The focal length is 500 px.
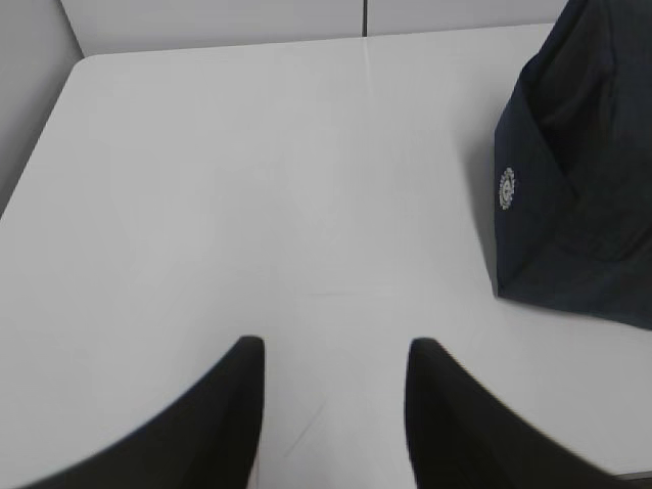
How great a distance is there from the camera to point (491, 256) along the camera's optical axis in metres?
0.457

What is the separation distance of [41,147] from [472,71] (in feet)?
1.758

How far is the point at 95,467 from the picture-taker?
2.58 inches

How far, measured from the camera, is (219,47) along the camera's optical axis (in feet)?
2.357

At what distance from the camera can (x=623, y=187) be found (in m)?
0.300

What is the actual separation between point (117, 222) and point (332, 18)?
42.6 cm

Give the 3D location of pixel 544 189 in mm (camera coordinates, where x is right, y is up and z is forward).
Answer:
(154, 39, 355)

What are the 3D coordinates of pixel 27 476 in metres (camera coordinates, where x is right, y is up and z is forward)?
(-0.208, -0.161, 0.358)

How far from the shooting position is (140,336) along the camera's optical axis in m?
0.424

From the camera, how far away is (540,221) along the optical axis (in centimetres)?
35.9

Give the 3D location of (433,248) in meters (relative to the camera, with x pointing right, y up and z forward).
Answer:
(0.100, -0.003, 0.467)

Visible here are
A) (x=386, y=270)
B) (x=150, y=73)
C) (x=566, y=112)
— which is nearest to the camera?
(x=566, y=112)

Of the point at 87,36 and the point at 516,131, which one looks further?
the point at 87,36

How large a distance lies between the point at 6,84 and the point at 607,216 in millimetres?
632

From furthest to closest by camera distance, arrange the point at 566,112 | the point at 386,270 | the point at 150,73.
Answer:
the point at 150,73, the point at 386,270, the point at 566,112

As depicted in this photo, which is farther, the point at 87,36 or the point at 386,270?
the point at 87,36

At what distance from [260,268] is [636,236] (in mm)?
293

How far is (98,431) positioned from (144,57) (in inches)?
20.70

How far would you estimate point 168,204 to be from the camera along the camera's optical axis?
519 millimetres

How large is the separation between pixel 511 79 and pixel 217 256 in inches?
16.96

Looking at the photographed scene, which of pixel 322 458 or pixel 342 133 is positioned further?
pixel 342 133

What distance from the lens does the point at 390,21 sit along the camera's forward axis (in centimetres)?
72.2

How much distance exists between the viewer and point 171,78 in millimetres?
668
